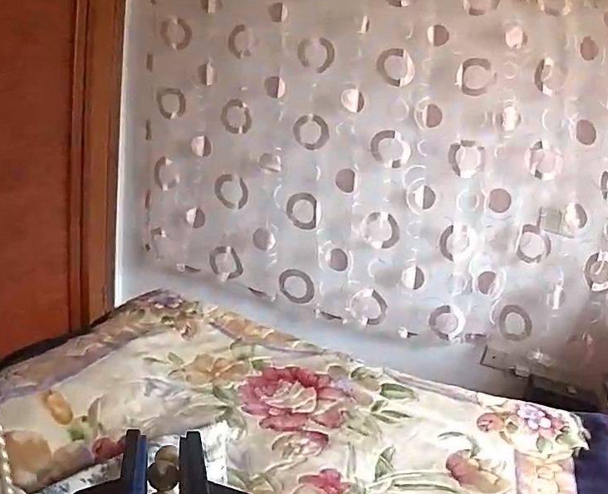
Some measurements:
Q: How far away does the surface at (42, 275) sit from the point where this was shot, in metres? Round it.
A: 1.21 metres
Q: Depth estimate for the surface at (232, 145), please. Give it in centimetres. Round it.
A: 216 centimetres
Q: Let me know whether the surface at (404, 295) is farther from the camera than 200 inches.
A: nope
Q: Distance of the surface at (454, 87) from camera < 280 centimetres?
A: yep
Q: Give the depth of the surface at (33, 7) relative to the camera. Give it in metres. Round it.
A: 1.00 metres
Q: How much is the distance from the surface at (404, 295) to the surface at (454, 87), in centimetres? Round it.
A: 86 centimetres
